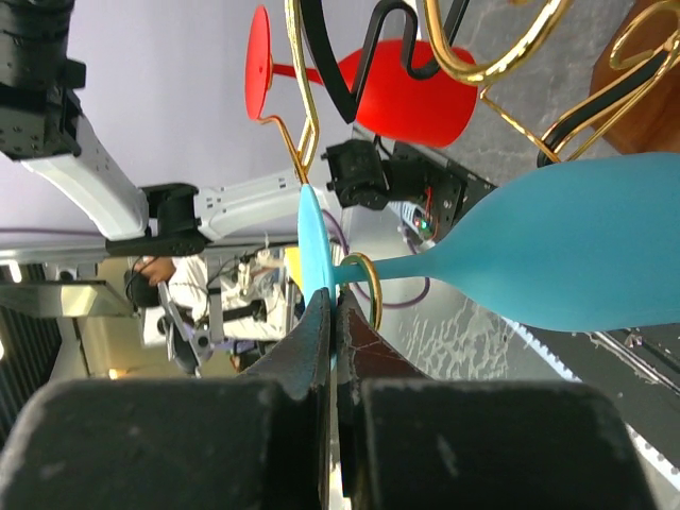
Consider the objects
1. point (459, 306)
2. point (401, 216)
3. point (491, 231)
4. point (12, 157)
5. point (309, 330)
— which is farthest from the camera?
point (401, 216)

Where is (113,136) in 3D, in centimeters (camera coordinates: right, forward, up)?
(-40.1, 72.7, 21.2)

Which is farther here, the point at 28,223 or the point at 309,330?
the point at 28,223

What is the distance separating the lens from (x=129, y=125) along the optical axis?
72.6 cm

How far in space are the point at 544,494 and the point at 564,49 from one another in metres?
0.444

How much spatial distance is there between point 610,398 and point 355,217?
0.600m

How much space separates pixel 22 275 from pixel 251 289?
78.2 centimetres

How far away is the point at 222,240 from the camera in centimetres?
87.0

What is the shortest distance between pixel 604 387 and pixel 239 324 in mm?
1416

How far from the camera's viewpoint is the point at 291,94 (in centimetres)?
79.3

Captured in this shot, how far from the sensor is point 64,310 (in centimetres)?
82.1

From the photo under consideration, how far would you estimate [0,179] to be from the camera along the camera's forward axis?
0.704 metres

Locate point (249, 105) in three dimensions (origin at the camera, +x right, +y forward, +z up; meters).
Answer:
(-0.067, 0.306, 0.111)

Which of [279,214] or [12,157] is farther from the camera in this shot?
[279,214]

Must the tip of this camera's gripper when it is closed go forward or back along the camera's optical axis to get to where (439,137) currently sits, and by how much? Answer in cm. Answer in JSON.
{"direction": "forward", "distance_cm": 19.1}

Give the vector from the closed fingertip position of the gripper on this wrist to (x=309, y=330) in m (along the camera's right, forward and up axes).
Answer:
(-0.006, -0.045, -0.002)

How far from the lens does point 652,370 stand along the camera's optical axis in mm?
317

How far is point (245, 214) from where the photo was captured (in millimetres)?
556

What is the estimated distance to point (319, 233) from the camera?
15.3 cm

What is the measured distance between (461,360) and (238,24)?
648mm

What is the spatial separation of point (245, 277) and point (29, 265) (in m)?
0.744

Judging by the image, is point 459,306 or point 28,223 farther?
point 28,223

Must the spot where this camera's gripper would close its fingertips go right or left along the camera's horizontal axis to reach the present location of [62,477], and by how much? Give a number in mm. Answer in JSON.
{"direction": "left", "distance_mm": 18}

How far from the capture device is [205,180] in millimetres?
820

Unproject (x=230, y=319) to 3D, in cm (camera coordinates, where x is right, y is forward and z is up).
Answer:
(-40.9, 154.6, -23.4)

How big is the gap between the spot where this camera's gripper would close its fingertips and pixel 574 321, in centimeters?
9.1

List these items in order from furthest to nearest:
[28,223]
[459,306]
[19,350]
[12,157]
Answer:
[19,350] → [28,223] → [459,306] → [12,157]
